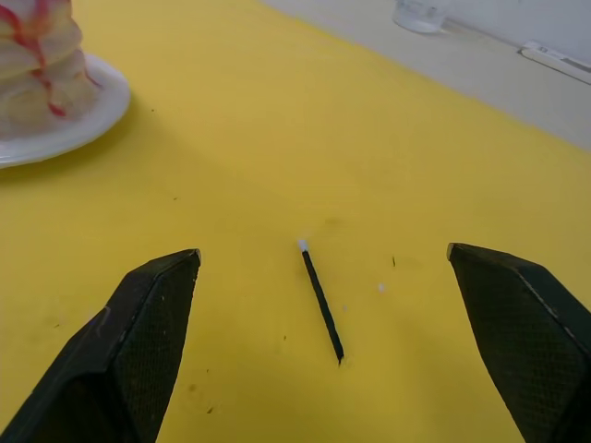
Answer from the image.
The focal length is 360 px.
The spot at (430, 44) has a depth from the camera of 474 millimeters.
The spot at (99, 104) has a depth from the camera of 195 millimeters.
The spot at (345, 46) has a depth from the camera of 373 millimeters.
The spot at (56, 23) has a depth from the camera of 158 millimeters.
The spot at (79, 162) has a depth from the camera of 192 millimeters.
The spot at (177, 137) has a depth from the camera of 216 millimeters.
